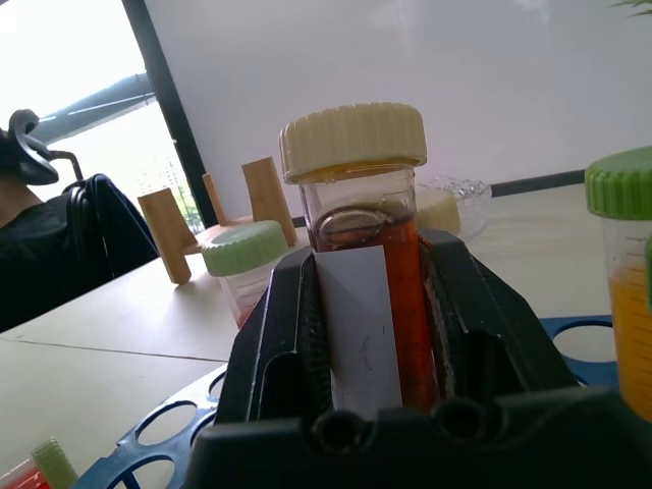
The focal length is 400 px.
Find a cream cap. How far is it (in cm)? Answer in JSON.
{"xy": [370, 132], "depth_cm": 7.8}
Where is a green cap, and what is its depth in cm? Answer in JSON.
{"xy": [242, 249], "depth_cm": 15.2}
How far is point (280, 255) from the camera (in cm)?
15.5
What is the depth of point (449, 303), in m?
0.07
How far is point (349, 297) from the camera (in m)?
0.09
